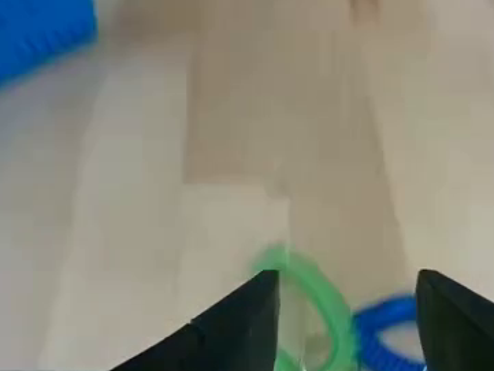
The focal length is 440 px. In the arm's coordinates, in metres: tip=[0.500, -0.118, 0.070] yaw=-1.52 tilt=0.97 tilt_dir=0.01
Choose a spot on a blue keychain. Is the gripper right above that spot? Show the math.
Blue keychain: at (392, 349)
Going straight down, the gripper lands at: (319, 370)
Gap right in the image ≈ 0.026 m
Gap up in the image ≈ 0.007 m
Image right, in the arm's axes = (cos(yaw), sin(yaw)) = (cos(-1.52), sin(-1.52)) = (0.051, -0.999)
Image up, in the arm's axes = (-sin(yaw), cos(yaw)) = (0.999, 0.051)
Move = gap right · image right + gap up · image up = 0.026 · (0.051, -0.999) + 0.007 · (0.999, 0.051) = (0.008, -0.026) m
Goal = tip + move = (0.500, -0.118) + (0.008, -0.026) = (0.508, -0.144) m
Distance to move = √(0.008² + (-0.026)²) = 0.027 m
Lined up (within 0.02 m)? 0.027 ≥ 0.02, so no
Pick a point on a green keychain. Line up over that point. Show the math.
Green keychain: at (307, 326)
Going straight down, the gripper lands at: (319, 370)
Gap right in the image ≈ -0.004 m
Gap up in the image ≈ 0.016 m
Image right, in the arm's axes = (cos(yaw), sin(yaw)) = (cos(-1.52), sin(-1.52)) = (0.051, -0.999)
Image up, in the arm's axes = (-sin(yaw), cos(yaw)) = (0.999, 0.051)
Move = gap right · image right + gap up · image up = -0.004 · (0.051, -0.999) + 0.016 · (0.999, 0.051) = (0.016, 0.005) m
Goal = tip + move = (0.500, -0.118) + (0.016, 0.005) = (0.516, -0.113) m
Distance to move = √(0.016² + 0.005²) = 0.017 m
Lined up before the move (within 0.02 m)? 0.017 < 0.02, so yes
